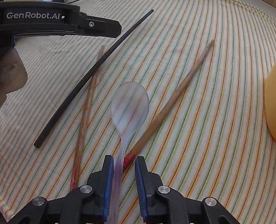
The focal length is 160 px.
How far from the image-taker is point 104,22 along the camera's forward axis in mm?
122

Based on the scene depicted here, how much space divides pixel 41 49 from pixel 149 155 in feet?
0.846

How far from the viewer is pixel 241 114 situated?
0.434 ft

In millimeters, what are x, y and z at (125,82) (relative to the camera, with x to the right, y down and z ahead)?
(-14, -31, 165)

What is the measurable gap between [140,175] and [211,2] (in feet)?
1.071

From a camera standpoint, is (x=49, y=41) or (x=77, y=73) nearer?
(x=77, y=73)

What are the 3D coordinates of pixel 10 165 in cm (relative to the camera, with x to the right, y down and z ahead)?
(-15.9, 6.7, 13.9)

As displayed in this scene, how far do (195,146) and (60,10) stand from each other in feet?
0.477

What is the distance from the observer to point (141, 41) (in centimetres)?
19.2

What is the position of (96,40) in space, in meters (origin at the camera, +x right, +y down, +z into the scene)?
(-0.059, -0.107, 0.207)

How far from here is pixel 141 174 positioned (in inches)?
3.66

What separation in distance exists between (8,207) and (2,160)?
0.219 ft

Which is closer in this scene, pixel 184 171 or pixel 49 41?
pixel 184 171

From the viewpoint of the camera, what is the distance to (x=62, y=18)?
77mm

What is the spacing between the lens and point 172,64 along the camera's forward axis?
16.8 cm

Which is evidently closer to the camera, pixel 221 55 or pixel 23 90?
pixel 221 55

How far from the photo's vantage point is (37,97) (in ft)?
0.582

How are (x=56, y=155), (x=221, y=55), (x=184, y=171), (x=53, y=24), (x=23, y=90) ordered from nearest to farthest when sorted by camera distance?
(x=53, y=24)
(x=184, y=171)
(x=56, y=155)
(x=221, y=55)
(x=23, y=90)

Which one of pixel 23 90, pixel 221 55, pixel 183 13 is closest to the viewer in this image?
pixel 221 55

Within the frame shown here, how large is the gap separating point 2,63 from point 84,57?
12.8 cm

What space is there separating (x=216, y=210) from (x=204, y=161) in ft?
0.211

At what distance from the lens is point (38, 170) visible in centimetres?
13.3

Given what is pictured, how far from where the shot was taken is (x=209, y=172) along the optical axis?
0.115 m
